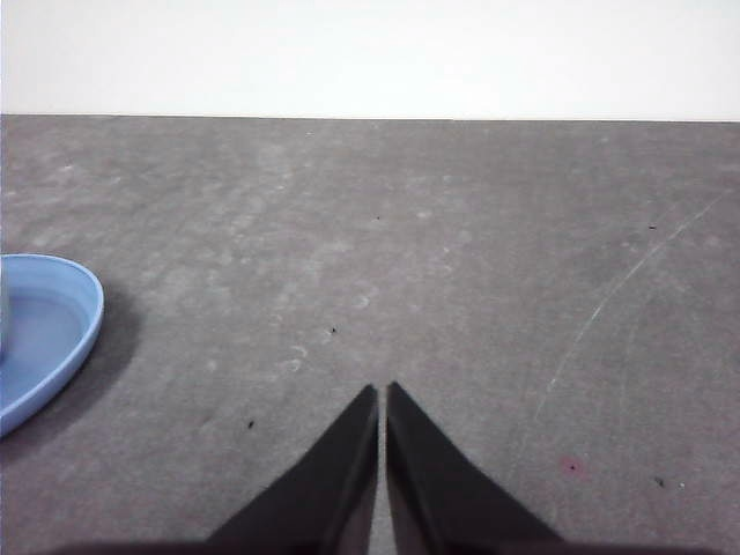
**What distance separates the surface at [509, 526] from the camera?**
Approx. 0.069 metres.

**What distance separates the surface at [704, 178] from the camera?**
Approx. 0.508 metres.

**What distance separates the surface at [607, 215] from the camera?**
Approx. 0.452 metres.

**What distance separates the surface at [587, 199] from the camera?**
Approx. 0.479 metres.

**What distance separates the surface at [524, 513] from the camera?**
Approx. 0.072 metres.

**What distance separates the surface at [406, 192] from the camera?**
Approx. 0.507 metres.

